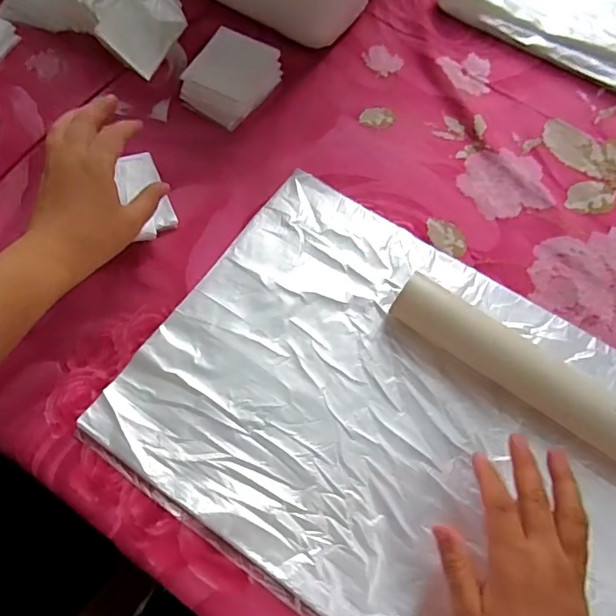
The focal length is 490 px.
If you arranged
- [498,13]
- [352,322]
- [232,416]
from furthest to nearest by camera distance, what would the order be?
1. [498,13]
2. [352,322]
3. [232,416]

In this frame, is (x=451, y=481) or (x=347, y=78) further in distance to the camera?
(x=347, y=78)

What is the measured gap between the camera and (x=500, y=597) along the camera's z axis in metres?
0.28

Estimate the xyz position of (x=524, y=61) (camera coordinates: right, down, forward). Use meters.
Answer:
(0.219, -0.250, 0.543)

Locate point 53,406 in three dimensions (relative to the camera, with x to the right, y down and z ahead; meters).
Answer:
(-0.197, 0.076, 0.362)

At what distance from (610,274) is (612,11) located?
30.7 cm

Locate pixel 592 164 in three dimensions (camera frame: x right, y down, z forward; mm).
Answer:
(265, -133, 495)

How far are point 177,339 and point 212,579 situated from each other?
179mm

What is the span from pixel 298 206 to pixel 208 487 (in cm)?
25.0

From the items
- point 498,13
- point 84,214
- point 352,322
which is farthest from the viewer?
point 498,13

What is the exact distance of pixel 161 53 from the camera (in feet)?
1.64

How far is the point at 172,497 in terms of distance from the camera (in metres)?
0.34

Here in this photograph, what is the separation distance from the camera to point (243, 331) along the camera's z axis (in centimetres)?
39.6

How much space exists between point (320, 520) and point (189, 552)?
95mm

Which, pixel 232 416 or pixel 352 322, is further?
pixel 352 322

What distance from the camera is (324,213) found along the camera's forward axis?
17.55 inches

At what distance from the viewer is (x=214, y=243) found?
0.43 meters

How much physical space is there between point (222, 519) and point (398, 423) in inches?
5.84

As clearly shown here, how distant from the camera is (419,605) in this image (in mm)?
325

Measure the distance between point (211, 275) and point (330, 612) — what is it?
269 mm

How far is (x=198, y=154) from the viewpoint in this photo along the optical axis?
0.47 meters

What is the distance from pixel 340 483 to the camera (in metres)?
0.35

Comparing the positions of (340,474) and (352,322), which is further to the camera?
(352,322)
